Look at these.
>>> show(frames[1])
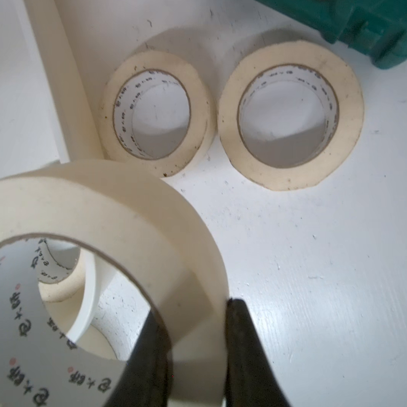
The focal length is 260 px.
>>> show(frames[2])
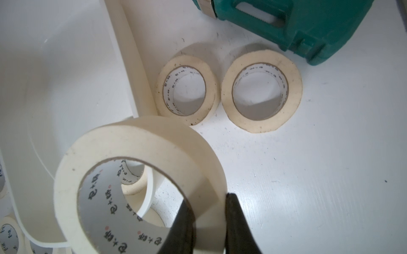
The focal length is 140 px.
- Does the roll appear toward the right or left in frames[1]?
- right
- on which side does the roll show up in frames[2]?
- right
